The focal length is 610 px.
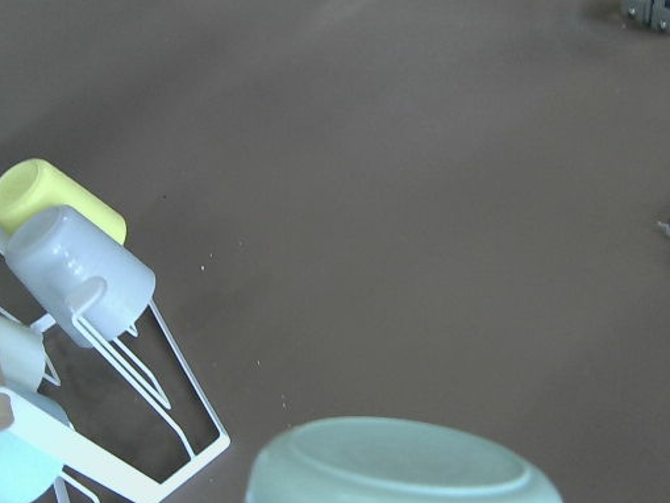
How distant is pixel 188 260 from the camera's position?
572 mm

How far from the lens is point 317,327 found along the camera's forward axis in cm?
48.4

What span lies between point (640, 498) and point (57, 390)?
0.45m

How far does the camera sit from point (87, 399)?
1.669ft

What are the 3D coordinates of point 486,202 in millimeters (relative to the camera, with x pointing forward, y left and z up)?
(506, -125, 41)

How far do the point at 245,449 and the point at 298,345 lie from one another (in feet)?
0.29

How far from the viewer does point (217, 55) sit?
77.4 cm

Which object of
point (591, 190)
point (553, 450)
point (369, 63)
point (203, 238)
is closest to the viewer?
point (553, 450)

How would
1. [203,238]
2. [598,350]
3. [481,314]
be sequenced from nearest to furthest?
[598,350], [481,314], [203,238]

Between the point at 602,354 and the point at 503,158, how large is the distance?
0.640 feet

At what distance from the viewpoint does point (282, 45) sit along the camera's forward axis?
0.74 m

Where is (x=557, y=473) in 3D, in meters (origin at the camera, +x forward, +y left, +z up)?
(0.369, -0.133, -0.133)

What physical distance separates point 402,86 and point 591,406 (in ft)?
1.22

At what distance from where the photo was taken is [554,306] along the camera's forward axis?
0.43 meters

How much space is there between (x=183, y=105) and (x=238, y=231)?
0.24 meters

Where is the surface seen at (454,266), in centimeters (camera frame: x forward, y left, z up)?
(47.8, -9.3, -1.2)

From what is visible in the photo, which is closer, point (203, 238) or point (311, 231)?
point (311, 231)

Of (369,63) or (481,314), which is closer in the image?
(481,314)

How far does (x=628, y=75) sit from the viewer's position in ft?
1.77

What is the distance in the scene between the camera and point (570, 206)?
47.9 centimetres

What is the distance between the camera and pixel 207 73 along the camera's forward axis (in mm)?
759

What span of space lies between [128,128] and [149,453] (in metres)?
0.43

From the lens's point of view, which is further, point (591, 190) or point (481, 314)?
point (591, 190)
